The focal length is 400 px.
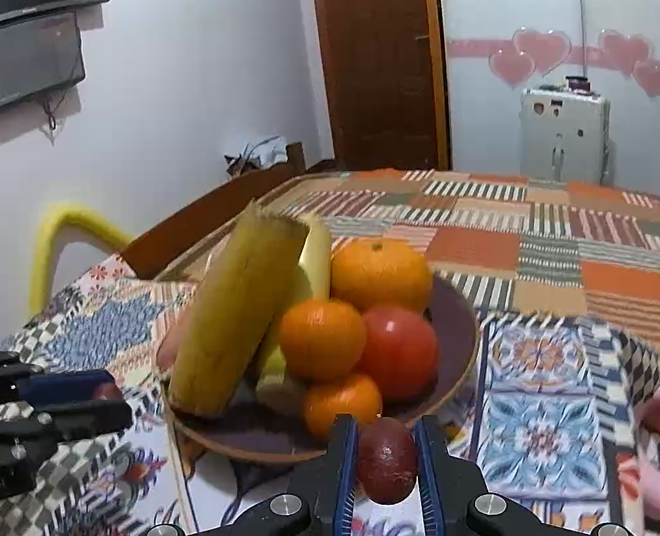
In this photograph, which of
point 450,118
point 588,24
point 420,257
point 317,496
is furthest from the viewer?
point 450,118

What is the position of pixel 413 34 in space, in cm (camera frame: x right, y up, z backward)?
(48.0, 154.9, -227.4)

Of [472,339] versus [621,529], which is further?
[472,339]

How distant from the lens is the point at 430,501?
7.5 cm

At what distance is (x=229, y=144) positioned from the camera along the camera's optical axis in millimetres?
2022

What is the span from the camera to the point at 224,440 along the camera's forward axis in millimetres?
177

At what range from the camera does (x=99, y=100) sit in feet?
4.19

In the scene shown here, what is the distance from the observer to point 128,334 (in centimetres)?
33.6

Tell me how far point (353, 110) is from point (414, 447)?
9.380ft

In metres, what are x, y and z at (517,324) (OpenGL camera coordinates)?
(0.126, -0.036, -0.250)

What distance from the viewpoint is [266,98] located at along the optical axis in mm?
2272

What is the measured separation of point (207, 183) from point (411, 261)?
6.054 ft

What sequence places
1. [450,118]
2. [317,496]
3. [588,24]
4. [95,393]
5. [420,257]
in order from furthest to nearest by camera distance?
1. [450,118]
2. [588,24]
3. [420,257]
4. [95,393]
5. [317,496]

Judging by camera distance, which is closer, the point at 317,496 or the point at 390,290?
the point at 317,496

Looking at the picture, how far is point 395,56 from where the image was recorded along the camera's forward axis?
2.40 meters

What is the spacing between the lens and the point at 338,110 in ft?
9.07

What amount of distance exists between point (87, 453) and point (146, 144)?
1594mm

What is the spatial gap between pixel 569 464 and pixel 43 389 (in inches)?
10.56

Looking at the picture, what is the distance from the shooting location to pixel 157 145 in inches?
62.38

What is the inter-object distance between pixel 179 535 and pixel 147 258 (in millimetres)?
903

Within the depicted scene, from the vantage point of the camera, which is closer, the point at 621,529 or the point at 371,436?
the point at 621,529

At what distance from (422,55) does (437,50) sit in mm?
662

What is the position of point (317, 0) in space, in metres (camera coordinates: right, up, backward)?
(-0.149, 1.910, -2.399)
